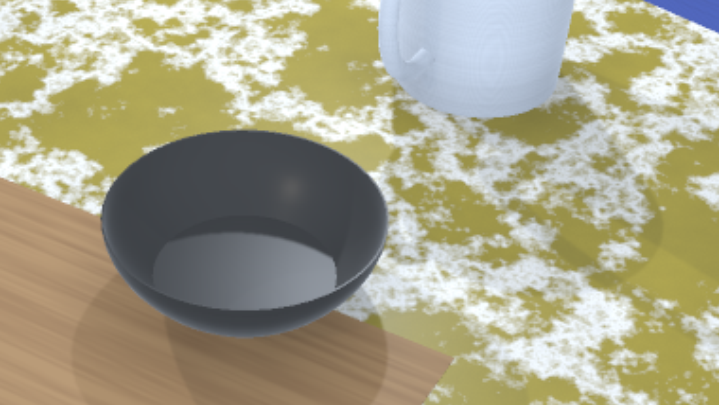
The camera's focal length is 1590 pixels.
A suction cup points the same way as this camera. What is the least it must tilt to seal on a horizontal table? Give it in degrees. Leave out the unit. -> 52
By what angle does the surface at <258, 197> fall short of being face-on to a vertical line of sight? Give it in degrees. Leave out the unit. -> 46
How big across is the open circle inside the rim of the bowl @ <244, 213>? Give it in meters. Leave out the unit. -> 0.12
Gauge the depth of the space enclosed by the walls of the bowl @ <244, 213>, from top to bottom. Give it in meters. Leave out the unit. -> 0.03
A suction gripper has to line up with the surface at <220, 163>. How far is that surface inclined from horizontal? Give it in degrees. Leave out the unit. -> 61
